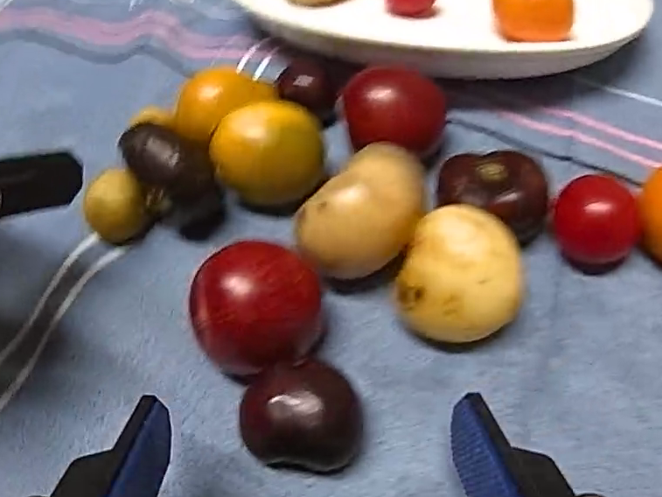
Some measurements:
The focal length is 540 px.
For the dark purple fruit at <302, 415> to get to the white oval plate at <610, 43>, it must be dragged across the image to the right.
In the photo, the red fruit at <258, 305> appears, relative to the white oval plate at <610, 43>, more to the left.
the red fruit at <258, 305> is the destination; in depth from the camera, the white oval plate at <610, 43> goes closer
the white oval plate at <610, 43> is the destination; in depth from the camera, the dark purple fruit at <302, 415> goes farther
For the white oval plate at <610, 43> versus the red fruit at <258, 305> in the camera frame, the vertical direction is up.
